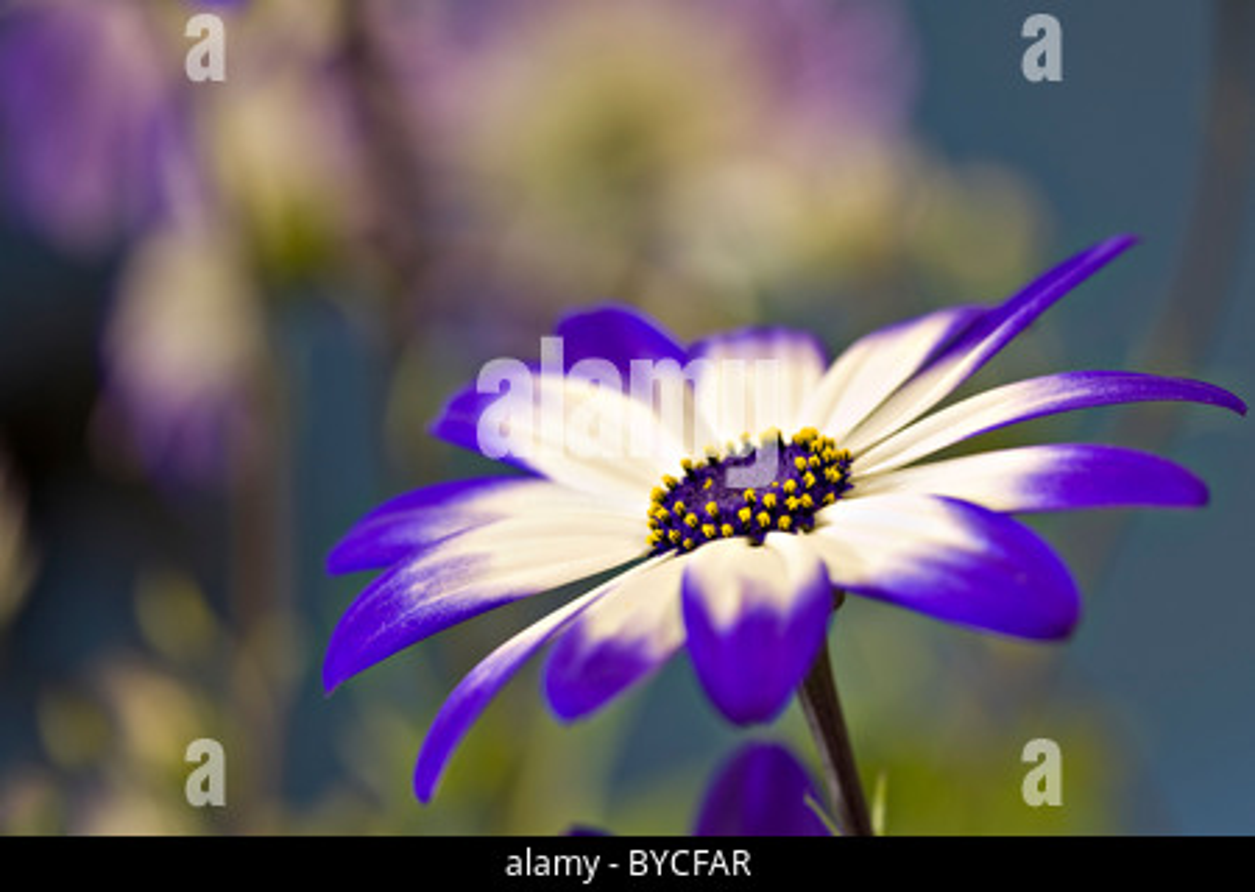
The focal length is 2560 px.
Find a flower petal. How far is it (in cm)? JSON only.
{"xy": [1033, 408], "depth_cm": 13.5}
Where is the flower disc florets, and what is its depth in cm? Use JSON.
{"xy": [748, 491], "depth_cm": 14.4}
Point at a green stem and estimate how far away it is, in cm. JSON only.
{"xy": [835, 748], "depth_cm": 13.1}
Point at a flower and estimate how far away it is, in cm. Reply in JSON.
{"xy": [751, 531], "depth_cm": 14.0}
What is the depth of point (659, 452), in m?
0.156
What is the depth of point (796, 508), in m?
0.141
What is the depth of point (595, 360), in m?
0.159
